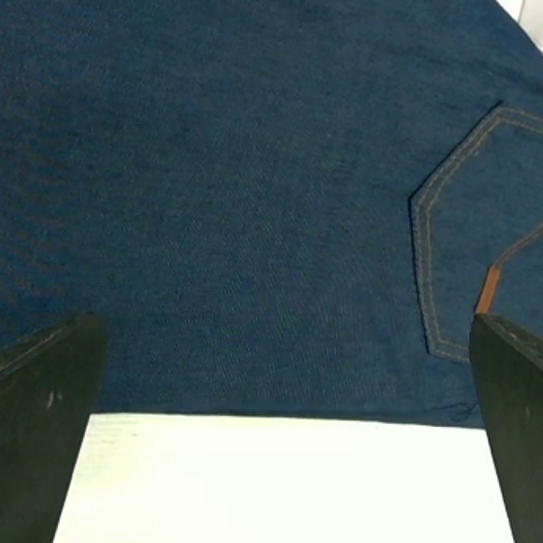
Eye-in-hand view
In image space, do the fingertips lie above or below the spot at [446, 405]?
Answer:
above
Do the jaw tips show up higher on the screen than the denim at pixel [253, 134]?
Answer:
no
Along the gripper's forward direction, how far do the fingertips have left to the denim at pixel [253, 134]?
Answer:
5.5 in
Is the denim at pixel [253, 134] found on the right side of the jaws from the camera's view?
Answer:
no
